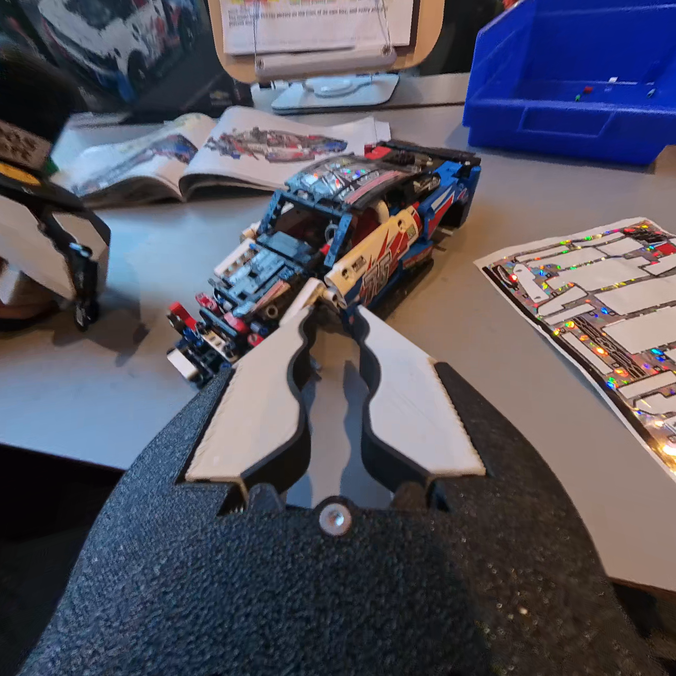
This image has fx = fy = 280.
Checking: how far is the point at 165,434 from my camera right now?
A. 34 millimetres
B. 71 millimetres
B
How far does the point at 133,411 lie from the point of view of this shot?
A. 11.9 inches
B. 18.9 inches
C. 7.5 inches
C
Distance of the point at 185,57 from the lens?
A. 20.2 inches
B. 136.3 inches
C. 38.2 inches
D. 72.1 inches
A
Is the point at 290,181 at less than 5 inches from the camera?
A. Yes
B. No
B
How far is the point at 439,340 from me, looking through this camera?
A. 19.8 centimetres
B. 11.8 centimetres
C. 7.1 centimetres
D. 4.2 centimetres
A
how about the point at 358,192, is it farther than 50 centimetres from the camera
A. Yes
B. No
B
